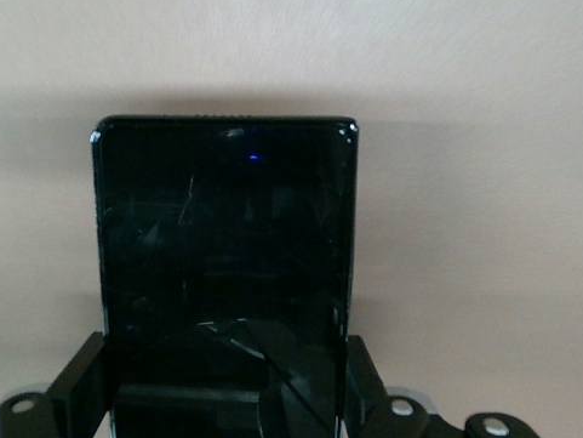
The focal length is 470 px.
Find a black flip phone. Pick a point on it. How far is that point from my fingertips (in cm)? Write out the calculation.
Where the fingertips would meet: pixel (226, 351), depth ≈ 16.4 cm
Black flip phone: pixel (226, 214), depth ≈ 12.8 cm
Forward = object depth - fingertip depth = 12.8 - 16.4 = -3.6 cm
Right of the fingertips ≈ 0.2 cm
Down from the fingertips ≈ -5.1 cm
Total distance = √(forward² + right² + down²) = √((-3.6)² + 0.2² + (-5.1)²) = 6.2 cm
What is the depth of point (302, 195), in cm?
12.7
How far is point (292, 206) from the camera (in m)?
0.127
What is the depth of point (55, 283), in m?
0.187
